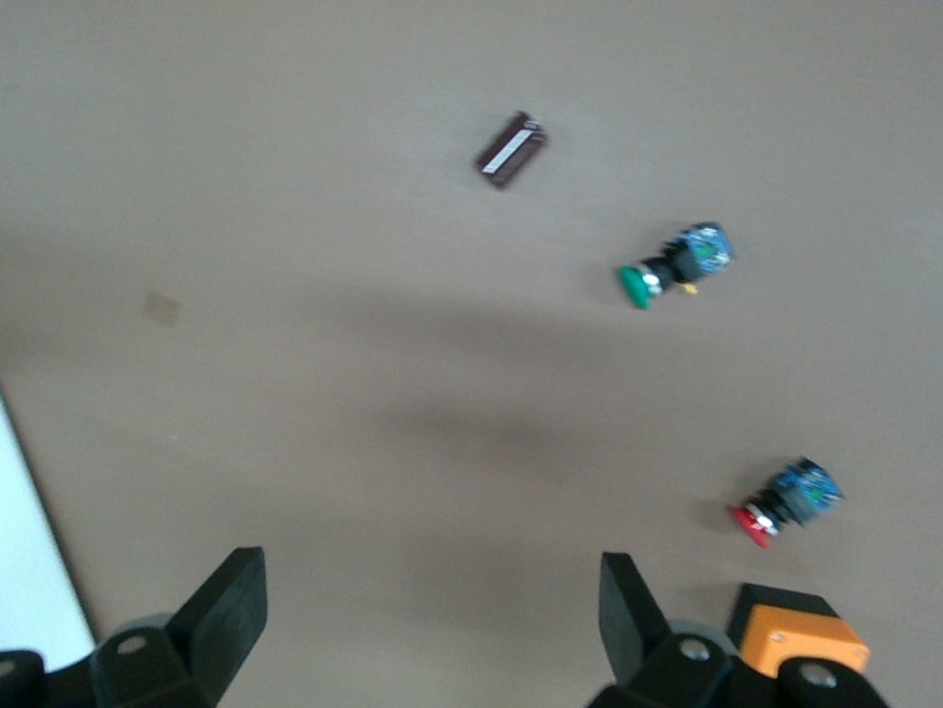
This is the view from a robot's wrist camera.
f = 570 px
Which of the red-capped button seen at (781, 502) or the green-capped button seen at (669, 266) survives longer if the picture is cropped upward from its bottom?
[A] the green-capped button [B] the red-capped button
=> A
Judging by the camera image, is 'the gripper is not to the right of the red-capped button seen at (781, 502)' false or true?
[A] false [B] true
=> B
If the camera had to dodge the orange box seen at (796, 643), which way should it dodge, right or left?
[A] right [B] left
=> B
